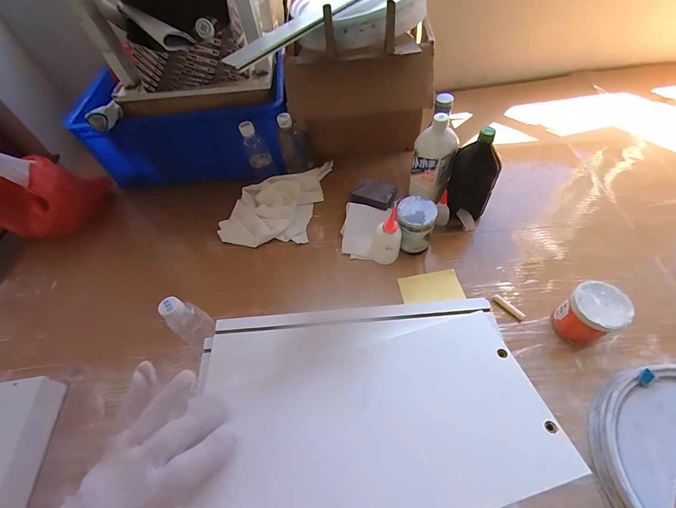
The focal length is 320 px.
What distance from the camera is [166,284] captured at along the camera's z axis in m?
0.77

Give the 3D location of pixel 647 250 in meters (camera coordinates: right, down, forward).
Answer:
(0.684, -0.009, 0.706)

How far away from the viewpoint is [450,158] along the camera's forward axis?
2.263 feet

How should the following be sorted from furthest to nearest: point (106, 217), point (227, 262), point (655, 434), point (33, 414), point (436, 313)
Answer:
1. point (106, 217)
2. point (227, 262)
3. point (33, 414)
4. point (655, 434)
5. point (436, 313)

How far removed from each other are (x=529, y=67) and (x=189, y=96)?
1.15 m

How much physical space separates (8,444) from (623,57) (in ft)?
6.35

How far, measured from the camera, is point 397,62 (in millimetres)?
658

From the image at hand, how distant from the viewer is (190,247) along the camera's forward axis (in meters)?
0.81

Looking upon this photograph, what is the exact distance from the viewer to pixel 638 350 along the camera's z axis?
580 millimetres

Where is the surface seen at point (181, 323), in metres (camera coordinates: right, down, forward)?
(-0.255, 0.112, 0.522)

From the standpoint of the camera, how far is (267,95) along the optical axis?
0.74 metres

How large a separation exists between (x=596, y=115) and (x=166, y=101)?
1.22 m

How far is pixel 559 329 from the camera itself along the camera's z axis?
23.46 inches

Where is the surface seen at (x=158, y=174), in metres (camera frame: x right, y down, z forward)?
(-0.572, -0.253, 1.019)

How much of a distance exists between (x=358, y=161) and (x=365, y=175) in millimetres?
45

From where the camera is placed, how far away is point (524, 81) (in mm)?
1197

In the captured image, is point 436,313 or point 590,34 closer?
point 436,313

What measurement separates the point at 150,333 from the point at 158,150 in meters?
0.51

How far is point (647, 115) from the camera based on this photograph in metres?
0.96

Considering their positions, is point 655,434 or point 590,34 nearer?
point 655,434

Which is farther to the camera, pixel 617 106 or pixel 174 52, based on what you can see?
pixel 617 106

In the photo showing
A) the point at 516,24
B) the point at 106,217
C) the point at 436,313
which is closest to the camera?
the point at 436,313

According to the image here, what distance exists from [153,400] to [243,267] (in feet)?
1.72
